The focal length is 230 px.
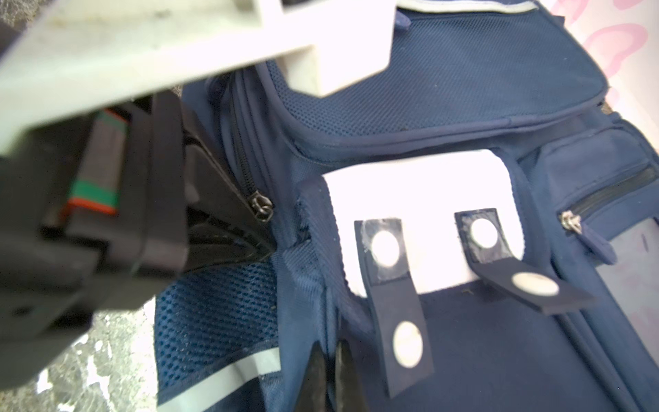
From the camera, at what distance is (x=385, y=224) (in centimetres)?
9.5

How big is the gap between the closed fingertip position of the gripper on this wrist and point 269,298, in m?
0.041

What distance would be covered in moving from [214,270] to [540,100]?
215 mm

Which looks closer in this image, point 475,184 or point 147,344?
point 475,184

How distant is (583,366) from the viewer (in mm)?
120

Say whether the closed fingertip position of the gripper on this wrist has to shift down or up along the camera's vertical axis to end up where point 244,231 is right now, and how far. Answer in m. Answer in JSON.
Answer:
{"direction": "up", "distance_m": 0.041}

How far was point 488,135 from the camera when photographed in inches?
5.05

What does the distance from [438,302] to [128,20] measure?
0.128 meters

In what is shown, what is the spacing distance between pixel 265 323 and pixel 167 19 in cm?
11.3

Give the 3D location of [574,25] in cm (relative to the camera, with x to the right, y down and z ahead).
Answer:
(34.8, -23.9, 32.5)

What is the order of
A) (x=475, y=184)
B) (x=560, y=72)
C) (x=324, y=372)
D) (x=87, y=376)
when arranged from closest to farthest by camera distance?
1. (x=324, y=372)
2. (x=475, y=184)
3. (x=87, y=376)
4. (x=560, y=72)

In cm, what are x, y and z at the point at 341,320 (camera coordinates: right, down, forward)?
(0.5, 4.1, 8.9)

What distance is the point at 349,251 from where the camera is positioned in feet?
0.293

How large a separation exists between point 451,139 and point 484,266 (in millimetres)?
61

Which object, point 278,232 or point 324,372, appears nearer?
point 324,372

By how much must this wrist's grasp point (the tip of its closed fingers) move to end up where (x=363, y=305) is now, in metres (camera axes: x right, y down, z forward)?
(0.015, -0.015, -0.006)

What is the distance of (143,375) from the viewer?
141 mm

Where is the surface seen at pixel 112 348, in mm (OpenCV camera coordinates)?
(-134, 83, 143)

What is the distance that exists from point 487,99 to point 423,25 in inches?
2.48

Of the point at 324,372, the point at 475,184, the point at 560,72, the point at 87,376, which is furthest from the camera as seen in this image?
the point at 560,72

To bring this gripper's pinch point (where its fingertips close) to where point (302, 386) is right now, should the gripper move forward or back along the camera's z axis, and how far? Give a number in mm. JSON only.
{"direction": "back", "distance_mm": 26}

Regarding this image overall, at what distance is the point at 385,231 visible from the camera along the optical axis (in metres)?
0.094

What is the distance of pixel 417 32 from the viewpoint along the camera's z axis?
0.480ft

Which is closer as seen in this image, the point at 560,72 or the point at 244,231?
the point at 244,231

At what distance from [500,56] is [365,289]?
0.573 ft

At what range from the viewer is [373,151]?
0.108 metres

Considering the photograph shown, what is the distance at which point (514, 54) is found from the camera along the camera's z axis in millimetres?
161
